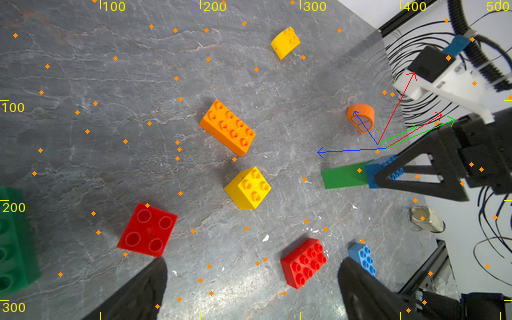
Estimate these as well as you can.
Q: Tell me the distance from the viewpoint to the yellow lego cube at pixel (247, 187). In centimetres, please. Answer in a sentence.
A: Relative to the camera, the yellow lego cube at pixel (247, 187) sits at a depth of 19 centimeters.
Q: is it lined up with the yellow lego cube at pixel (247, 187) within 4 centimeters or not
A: Yes.
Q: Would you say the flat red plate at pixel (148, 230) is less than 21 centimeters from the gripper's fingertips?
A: Yes.
